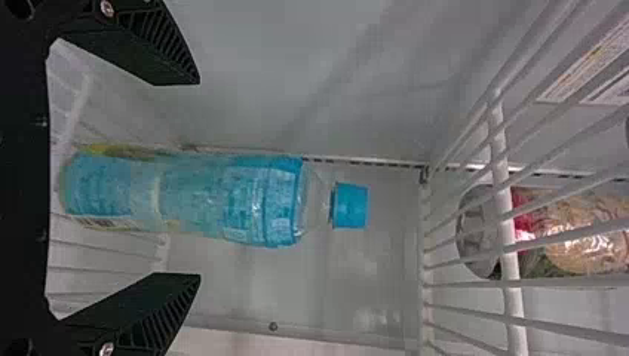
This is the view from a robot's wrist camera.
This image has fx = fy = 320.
If a caption for this image read 'the blue-capped plastic bottle at (252, 200) is on the left, the blue cap at (350, 200) is on the right', would the caption contain an error?
Answer: no
If this photo is mirrored horizontally, which side of the blue-capped plastic bottle at (252, 200) will the blue cap at (350, 200) be on, right or left?
Answer: left
Photographed from the same distance, which would take up fewer pixels in the image, the blue cap at (350, 200) or the blue-capped plastic bottle at (252, 200)?
Answer: the blue cap
Which of the blue-capped plastic bottle at (252, 200) or the blue cap at (350, 200) would throw a shadow covering less area if both stood equally far from a single light?
Answer: the blue cap
